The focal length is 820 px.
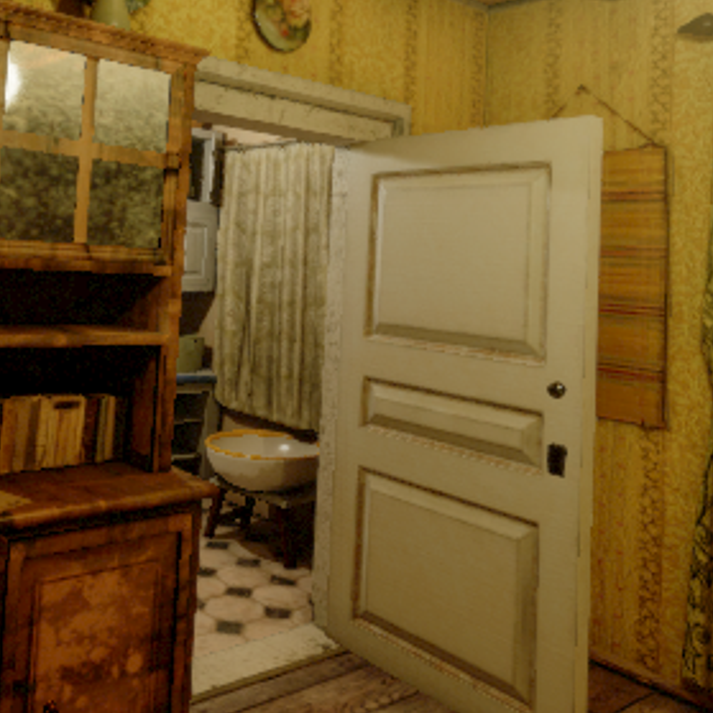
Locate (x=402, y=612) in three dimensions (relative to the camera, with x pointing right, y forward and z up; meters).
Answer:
(0.14, 3.42, -0.93)

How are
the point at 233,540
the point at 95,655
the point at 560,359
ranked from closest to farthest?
1. the point at 95,655
2. the point at 560,359
3. the point at 233,540

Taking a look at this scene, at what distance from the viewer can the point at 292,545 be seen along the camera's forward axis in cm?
455

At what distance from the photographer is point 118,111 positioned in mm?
2133

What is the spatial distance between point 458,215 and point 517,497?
1.00 metres

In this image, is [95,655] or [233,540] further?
[233,540]

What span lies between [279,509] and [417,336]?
1627mm

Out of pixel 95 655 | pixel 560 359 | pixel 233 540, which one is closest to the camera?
pixel 95 655

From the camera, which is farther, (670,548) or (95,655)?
(670,548)

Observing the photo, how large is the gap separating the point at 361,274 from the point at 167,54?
1484mm

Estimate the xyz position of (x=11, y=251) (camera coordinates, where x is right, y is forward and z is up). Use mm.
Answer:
(-881, 1967, 268)

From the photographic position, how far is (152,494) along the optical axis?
2.20 metres

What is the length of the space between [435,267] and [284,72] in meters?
0.97

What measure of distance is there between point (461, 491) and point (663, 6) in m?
2.14

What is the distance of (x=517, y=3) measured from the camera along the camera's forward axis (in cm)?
387

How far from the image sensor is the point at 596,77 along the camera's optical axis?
11.9 ft

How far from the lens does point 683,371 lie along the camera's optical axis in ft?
11.5

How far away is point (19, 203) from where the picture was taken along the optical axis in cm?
197

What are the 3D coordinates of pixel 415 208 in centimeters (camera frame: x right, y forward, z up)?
(22, 327, 61)

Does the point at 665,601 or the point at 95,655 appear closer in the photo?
the point at 95,655

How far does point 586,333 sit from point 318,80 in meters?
1.43

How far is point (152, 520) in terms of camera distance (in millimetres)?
2217

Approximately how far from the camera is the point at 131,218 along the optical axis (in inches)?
87.1
